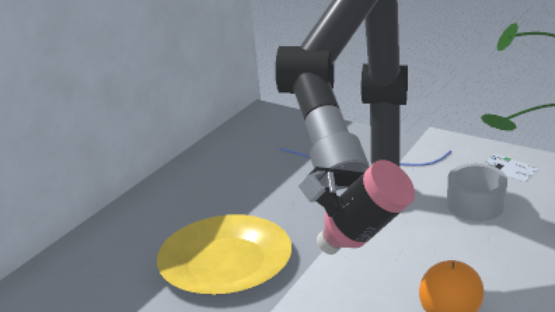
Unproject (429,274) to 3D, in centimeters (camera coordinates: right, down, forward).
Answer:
(18.9, 14.9, 100.2)

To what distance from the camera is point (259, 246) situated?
1193mm

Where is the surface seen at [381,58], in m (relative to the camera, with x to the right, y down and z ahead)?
(0.142, -0.134, 1.119)

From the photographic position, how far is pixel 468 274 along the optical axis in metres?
0.987

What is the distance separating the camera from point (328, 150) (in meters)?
0.931

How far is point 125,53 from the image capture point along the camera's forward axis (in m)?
1.294

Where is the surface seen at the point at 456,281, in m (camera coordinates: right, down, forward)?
(0.218, 0.155, 0.978)

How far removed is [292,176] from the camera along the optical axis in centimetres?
136.3

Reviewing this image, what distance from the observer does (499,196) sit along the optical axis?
1.198m

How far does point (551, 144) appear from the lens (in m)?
2.727

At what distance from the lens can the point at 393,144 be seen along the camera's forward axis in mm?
1216

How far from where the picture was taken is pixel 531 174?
1.312m
